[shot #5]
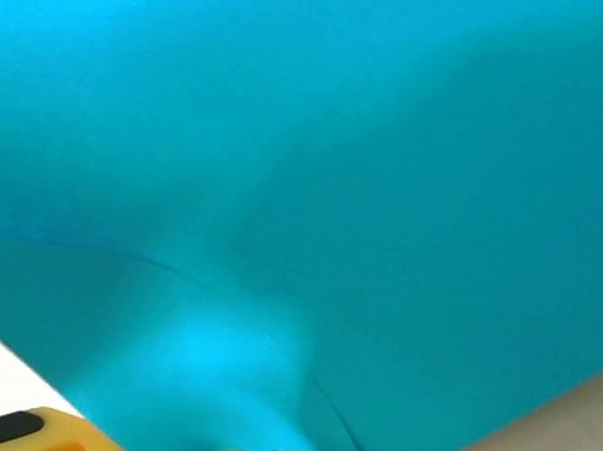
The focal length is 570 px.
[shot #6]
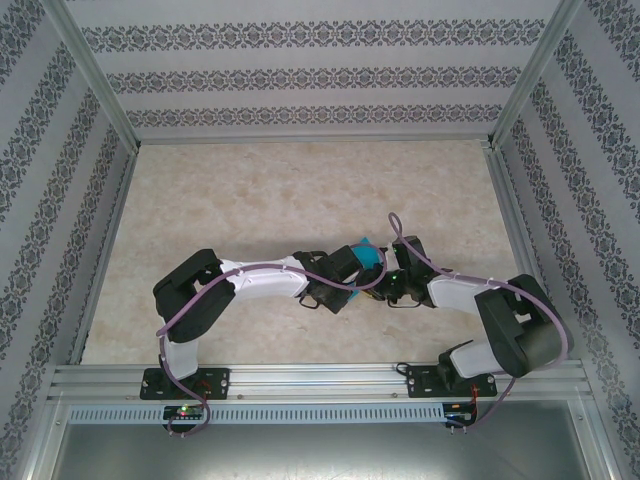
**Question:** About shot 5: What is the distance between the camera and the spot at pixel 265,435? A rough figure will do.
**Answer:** approx. 10 cm

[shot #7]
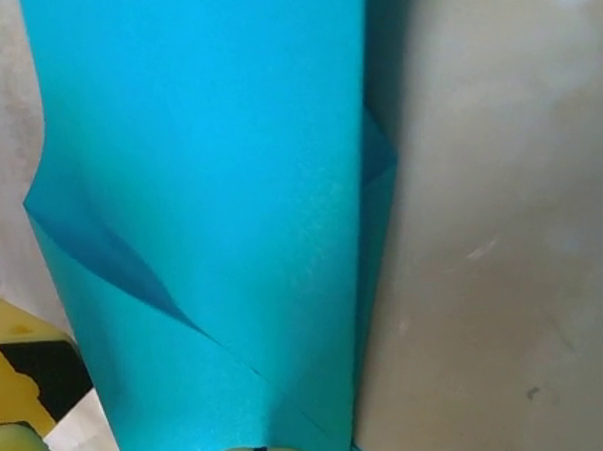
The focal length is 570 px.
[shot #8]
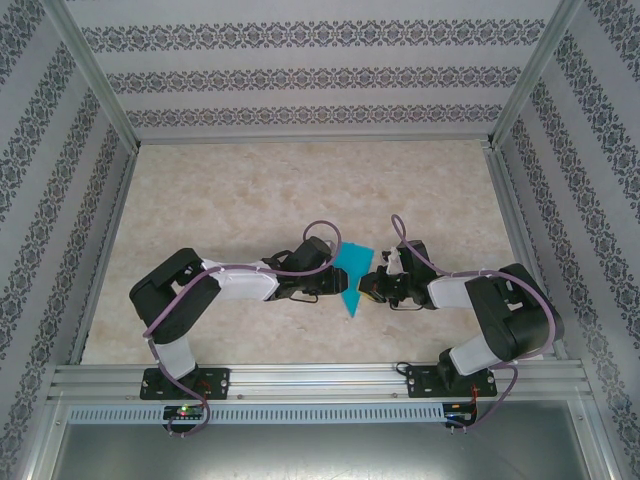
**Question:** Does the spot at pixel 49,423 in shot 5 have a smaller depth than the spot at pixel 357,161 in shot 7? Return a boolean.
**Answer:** false

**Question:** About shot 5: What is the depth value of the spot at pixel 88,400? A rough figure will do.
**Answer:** approx. 10 cm

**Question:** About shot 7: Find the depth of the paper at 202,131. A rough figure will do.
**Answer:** approx. 8 cm

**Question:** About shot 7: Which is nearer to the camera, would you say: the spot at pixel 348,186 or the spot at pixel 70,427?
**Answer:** the spot at pixel 348,186

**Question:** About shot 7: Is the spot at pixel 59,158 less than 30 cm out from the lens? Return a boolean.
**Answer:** true

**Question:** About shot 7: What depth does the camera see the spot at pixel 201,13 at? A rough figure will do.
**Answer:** approx. 7 cm

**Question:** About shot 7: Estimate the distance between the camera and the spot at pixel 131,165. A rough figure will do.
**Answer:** approx. 10 cm

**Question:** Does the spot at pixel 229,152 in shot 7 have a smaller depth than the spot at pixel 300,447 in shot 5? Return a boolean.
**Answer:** true

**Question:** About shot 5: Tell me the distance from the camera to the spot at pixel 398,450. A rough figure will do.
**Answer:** approx. 9 cm

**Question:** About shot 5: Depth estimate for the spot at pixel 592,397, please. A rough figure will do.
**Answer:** approx. 7 cm

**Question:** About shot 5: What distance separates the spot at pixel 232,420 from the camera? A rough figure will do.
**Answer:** approx. 10 cm

